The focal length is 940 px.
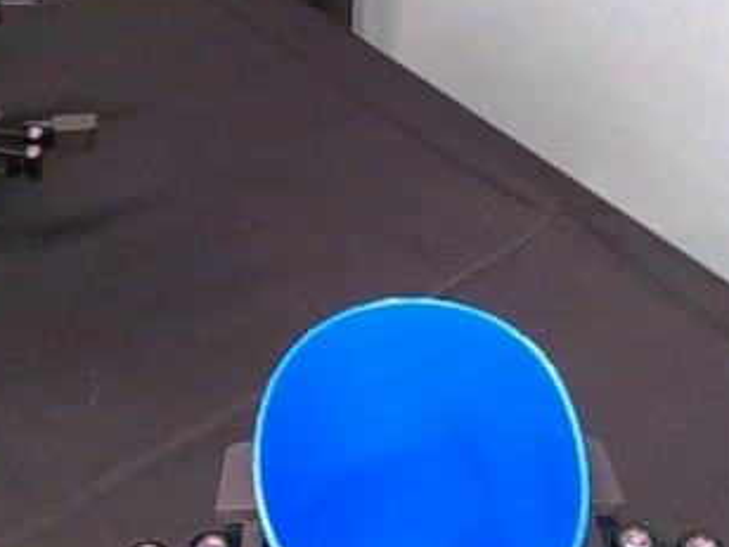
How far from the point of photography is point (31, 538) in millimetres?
356

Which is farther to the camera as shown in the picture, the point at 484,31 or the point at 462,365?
the point at 484,31

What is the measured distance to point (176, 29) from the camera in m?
0.646

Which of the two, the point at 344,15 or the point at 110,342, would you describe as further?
the point at 344,15

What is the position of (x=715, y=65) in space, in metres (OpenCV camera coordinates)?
(0.284, -0.169, 0.743)

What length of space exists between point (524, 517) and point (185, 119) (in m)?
0.431

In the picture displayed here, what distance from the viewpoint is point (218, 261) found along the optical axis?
47.5 centimetres

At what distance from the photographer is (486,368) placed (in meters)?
0.176

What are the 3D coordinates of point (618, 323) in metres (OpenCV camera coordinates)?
(0.126, 0.024, 0.467)

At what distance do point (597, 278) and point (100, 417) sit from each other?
0.842 ft

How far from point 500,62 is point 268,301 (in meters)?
0.567

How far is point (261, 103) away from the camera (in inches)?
23.06

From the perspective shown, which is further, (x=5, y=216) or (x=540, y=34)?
(x=540, y=34)

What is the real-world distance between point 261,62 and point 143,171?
0.459ft

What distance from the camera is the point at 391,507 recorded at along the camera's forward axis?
197 mm

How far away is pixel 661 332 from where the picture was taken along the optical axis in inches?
18.31

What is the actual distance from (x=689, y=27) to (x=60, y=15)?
1.619 feet

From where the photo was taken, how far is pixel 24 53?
0.604 meters

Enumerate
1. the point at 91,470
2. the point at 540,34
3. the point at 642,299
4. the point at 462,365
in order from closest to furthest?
the point at 462,365, the point at 91,470, the point at 642,299, the point at 540,34

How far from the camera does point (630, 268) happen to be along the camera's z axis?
498mm

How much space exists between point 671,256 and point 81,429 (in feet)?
1.031

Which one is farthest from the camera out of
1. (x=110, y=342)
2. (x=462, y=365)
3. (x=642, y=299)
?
(x=642, y=299)

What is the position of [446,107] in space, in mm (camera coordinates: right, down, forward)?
(53, -108, 599)
